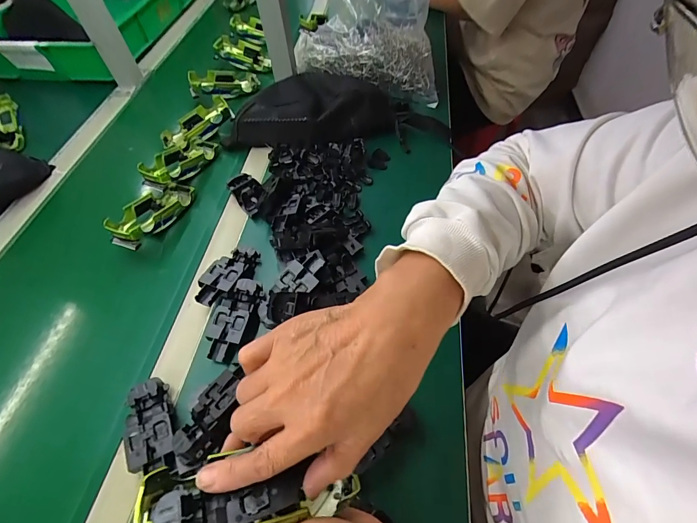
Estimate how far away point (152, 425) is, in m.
0.343
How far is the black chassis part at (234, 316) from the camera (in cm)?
41.9
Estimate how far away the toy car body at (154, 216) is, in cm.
52.6
